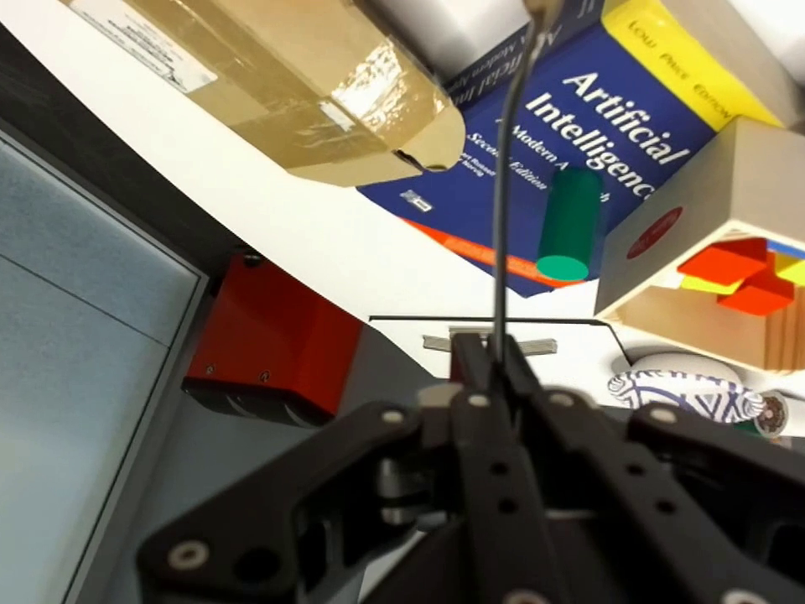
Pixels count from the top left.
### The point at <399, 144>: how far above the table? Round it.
approximately 6 cm

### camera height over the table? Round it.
approximately 29 cm

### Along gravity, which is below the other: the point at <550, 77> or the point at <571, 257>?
the point at <550, 77>

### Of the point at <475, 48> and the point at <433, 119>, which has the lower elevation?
the point at <475, 48>

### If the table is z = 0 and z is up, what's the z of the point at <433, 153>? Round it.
approximately 6 cm

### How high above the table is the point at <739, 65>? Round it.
approximately 3 cm

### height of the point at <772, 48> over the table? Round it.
approximately 0 cm

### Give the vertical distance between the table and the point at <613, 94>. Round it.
approximately 4 cm

